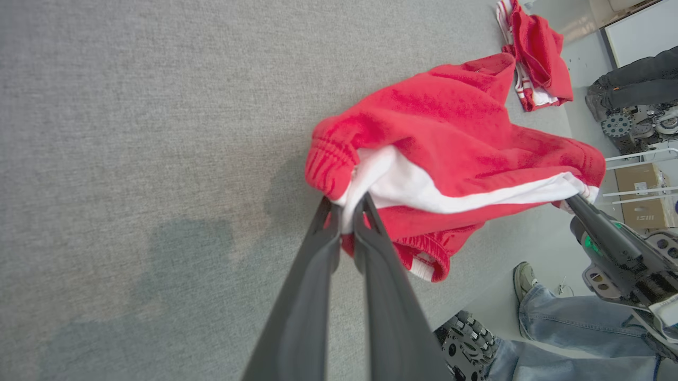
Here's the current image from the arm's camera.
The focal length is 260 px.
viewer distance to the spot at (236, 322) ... 15.8 cm
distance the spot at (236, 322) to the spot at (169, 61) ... 16.5 cm
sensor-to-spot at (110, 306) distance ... 12.6 cm
